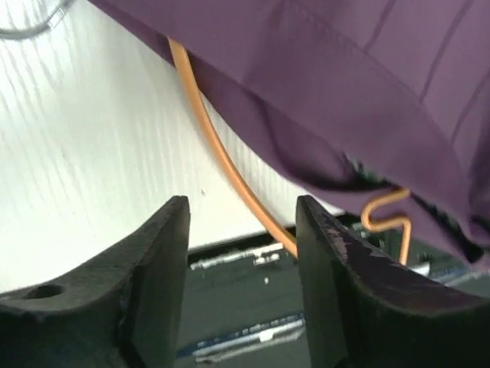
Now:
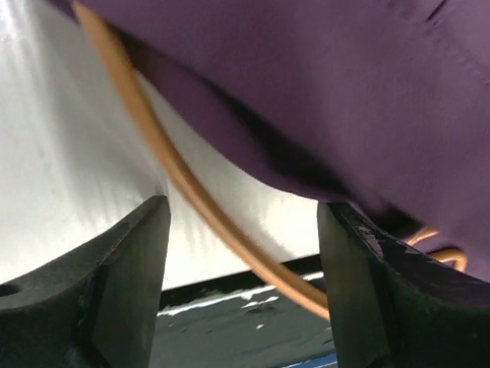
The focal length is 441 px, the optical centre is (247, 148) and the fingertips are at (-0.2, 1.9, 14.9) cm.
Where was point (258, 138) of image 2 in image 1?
[270, 128]
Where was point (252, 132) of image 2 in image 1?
[266, 124]
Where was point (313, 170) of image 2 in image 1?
[305, 149]
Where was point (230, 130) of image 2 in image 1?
[252, 124]
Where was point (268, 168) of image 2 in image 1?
[274, 155]
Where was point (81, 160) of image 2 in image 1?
[152, 145]
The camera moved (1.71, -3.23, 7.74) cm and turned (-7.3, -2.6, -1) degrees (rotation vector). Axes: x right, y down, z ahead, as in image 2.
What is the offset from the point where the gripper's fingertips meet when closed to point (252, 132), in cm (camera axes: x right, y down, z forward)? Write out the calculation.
Match in image 1: (266, 124)
Lens distortion: small
Without the rotation = (266, 124) rotated by (7.3, 2.6, 1) degrees = (287, 67)
Parallax in y = 67 − 132 = -65 px
Pixels from centre = 67 − 148 = -81 px
Depth = (focal length × move down − pixels from centre × move ahead) ÷ parallax = (441 × (-3.23) − (-81) × 7.74) ÷ (-65) = (-1424.43 − (-626.94)) ÷ (-65) = -797.49 ÷ (-65) = 12.3 cm
Right of the camera = (x − centre x) × depth ÷ focal length = (252 − 247) × 12.3 ÷ 441 = 0.1 cm
Down from the camera = (y − centre y) × depth ÷ focal length = (132 − 148) × 12.3 ÷ 441 = -0.4 cm
Offset = (right, down, depth) − fingertips = (0.1, -0.4, 12.3) − (-0.2, 1.9, 14.9) = (0.3, -2.3, -2.6) cm
If I closed now, would that point be between the fingertips? no
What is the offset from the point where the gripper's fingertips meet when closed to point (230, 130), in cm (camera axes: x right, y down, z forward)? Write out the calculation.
Match in image 1: (252, 124)
Lens distortion: small
Without the rotation = (252, 124) rotated by (7.3, 2.6, 1) degrees = (273, 67)
Parallax in y = 67 − 130 = -63 px
Pixels from centre = 67 − 148 = -81 px
Depth = (focal length × move down − pixels from centre × move ahead) ÷ parallax = (441 × (-3.23) − (-81) × 7.74) ÷ (-63) = (-1424.43 − (-626.94)) ÷ (-63) = -797.49 ÷ (-63) = 12.7 cm
Right of the camera = (x − centre x) × depth ÷ focal length = (230 − 247) × 12.7 ÷ 441 = -0.5 cm
Down from the camera = (y − centre y) × depth ÷ focal length = (130 − 148) × 12.7 ÷ 441 = -0.5 cm
Offset = (right, down, depth) − fingertips = (-0.5, -0.5, 12.7) − (-0.2, 1.9, 14.9) = (-0.3, -2.4, -2.2) cm
If I closed now, would that point be between the fingertips? no
